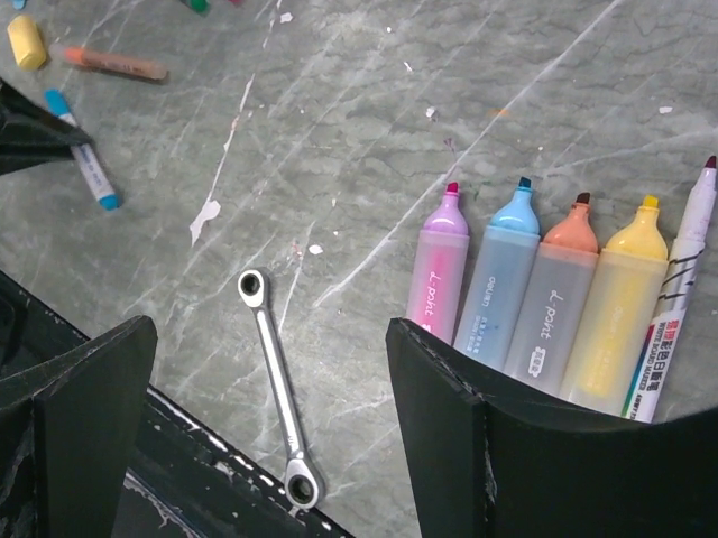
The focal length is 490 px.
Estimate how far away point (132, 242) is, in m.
0.349
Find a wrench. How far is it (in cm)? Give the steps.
Location: (303, 479)
Endpoints: (246, 270), (309, 507)
Apparent size = sqrt((309 - 246)^2 + (507 - 270)^2) = 245 px
True size ≈ 13.9 cm
Distance from the camera = focal length * true size / apparent size = 490 * 13.9 / 245 = 27.8 cm
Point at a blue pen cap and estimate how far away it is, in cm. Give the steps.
Location: (514, 218)
Endpoints: (513, 230), (523, 177)
Apparent size = sqrt((523 - 513)^2 + (230 - 177)^2) = 54 px
True size ≈ 2.5 cm
Distance from the camera = focal length * true size / apparent size = 490 * 2.5 / 54 = 22.7 cm
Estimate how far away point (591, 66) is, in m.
0.216
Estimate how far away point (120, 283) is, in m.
0.353
